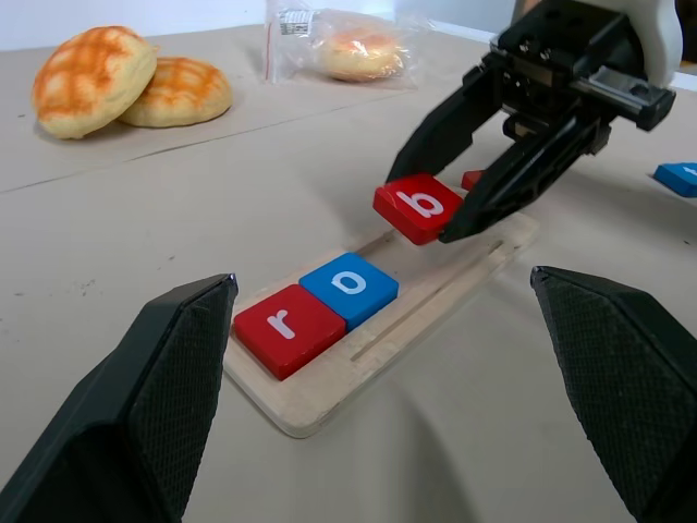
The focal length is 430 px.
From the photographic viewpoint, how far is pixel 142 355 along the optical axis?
0.064 meters

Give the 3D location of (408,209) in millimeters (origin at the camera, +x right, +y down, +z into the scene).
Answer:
(24, -23, 183)

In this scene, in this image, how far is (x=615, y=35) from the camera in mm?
161

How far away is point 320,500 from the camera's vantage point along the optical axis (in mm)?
124

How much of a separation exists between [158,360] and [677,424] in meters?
0.076

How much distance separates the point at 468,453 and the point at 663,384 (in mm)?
89

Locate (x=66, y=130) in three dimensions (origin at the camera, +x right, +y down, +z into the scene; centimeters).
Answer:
(-21.2, -9.9, 31.4)

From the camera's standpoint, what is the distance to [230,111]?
38.6 centimetres

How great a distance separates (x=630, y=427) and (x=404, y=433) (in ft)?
0.283

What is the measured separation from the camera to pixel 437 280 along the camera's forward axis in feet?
0.676

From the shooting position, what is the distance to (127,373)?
0.061 m

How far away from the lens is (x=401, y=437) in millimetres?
143

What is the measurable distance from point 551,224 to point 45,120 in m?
0.359

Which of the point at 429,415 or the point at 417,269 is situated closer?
the point at 429,415

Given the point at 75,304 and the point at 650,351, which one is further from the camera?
the point at 75,304

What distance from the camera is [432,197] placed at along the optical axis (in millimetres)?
190

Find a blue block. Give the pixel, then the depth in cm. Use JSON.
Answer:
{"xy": [677, 178], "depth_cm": 28.9}

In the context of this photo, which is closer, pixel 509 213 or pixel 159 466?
pixel 159 466
